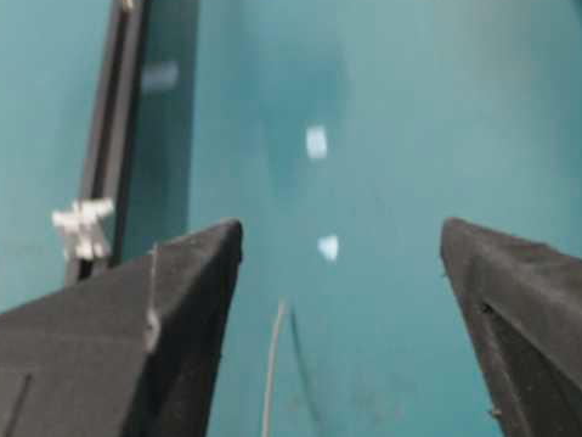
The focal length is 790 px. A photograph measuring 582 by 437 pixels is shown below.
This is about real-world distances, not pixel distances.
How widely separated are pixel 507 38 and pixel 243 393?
270 mm

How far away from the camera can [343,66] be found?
47.2 centimetres

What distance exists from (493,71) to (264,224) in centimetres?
16.8

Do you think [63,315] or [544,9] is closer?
[63,315]

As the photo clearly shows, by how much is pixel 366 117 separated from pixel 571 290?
35.3 cm

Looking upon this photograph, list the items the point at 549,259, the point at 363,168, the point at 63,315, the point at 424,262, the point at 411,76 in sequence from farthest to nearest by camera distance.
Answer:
the point at 411,76, the point at 363,168, the point at 424,262, the point at 549,259, the point at 63,315

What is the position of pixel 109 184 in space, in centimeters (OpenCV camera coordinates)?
(-8.7, -1.6, 38.0)

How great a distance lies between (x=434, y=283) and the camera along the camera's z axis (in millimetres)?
378

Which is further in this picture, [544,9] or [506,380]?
[544,9]

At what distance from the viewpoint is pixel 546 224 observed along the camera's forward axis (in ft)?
1.288

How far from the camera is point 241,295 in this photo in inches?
14.96

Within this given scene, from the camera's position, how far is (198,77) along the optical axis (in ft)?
1.553

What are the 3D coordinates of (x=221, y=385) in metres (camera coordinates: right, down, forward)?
(-0.031, 0.074, 0.352)

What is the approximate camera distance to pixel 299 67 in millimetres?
473

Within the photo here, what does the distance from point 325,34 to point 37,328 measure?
0.426 metres

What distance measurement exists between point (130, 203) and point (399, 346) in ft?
0.527

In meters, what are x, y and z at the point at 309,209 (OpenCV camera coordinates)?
(0.009, -0.004, 0.408)

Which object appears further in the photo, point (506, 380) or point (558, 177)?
point (558, 177)

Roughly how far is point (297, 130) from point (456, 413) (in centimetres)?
18.1

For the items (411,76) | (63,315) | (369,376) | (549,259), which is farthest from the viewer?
(411,76)

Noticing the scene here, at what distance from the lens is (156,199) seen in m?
0.419

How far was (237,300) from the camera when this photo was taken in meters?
0.379

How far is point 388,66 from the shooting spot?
469mm
